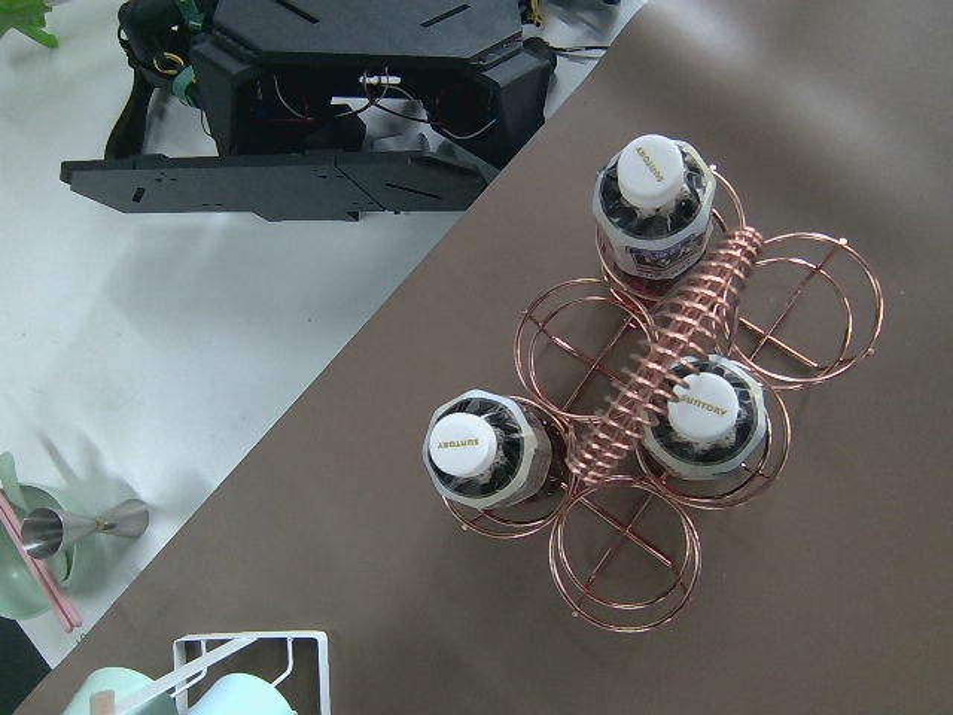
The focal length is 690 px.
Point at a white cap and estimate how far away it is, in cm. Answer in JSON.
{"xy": [462, 446], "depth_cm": 32.3}
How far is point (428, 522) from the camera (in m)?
0.545
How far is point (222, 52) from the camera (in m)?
0.518
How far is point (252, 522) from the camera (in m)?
0.577
